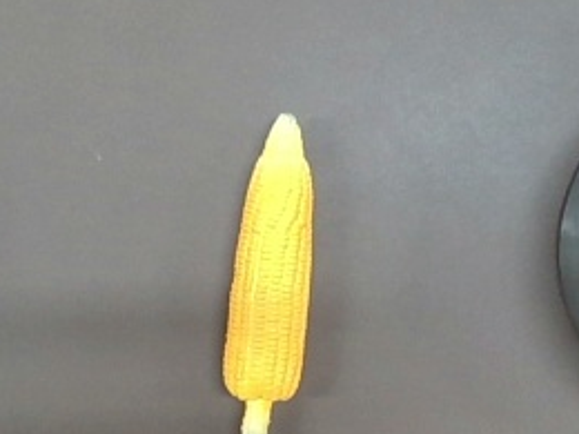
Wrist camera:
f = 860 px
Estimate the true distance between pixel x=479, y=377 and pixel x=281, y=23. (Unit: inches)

It comes to 10.3 in.

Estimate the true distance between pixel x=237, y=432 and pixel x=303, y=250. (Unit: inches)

It comes to 5.3 in.

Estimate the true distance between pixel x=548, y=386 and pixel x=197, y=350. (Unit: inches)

It comes to 9.3 in.

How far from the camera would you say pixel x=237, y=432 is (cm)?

57.0 cm.

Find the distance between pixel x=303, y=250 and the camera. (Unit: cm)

I'd estimate 53.8 cm.

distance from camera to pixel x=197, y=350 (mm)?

Around 570 mm.

